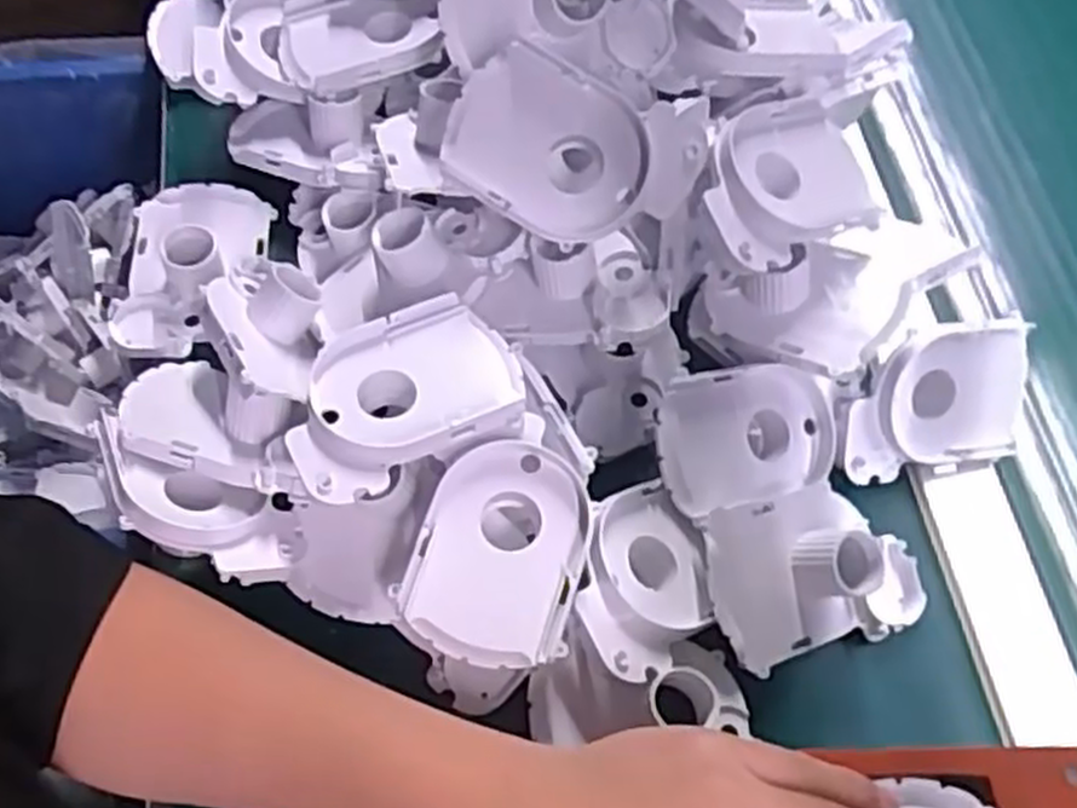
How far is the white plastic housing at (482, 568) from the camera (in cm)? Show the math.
Edge pixels: (541, 446), (467, 663)
True span ~ 9.0 cm
Span in the image = sqrt((541 - 467)**2 + (663 - 446)**2) = 229 px
Focal length ~ 950 px
Depth = focal length * true span / span in the image = 950 * 9.0 / 229 = 37.3 cm
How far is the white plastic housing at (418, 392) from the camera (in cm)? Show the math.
Edge pixels: (313, 434), (515, 357)
True span ~ 8.9 cm
Span in the image = sqrt((515 - 313)**2 + (434 - 357)**2) = 216 px
Depth = focal length * true span / span in the image = 950 * 8.9 / 216 = 39.1 cm
